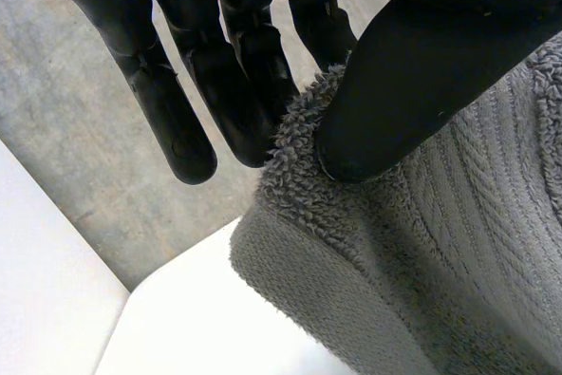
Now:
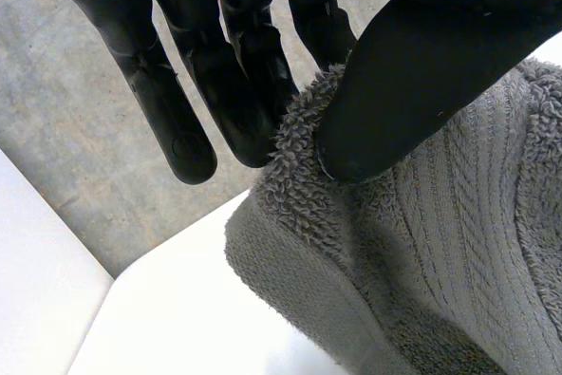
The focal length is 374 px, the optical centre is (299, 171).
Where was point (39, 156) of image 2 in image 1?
[57, 169]
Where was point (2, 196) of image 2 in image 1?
[22, 210]
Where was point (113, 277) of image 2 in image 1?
[129, 290]
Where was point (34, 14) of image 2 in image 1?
[54, 30]
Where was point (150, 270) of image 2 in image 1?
[166, 283]
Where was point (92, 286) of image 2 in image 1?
[109, 299]
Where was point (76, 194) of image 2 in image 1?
[93, 207]
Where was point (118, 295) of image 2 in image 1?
[134, 307]
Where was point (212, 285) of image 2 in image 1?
[230, 300]
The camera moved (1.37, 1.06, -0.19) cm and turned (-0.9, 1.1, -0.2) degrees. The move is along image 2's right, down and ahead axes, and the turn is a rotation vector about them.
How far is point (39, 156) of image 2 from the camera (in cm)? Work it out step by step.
Match in image 1: (57, 169)
Lens distortion: small
Without the rotation = (57, 169) rotated by (0.9, -1.1, 0.2) degrees = (47, 162)
Parallax in x = 47 - 39 = 8 px, too small to triangulate
Estimated depth ≈ 55.5 cm
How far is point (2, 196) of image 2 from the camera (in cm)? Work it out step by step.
Match in image 1: (22, 210)
Lens distortion: small
Without the rotation = (22, 210) rotated by (0.9, -1.1, 0.2) degrees = (11, 204)
Parallax in x = 11 - 2 = 9 px, too small to triangulate
Estimated depth ≈ 48.1 cm
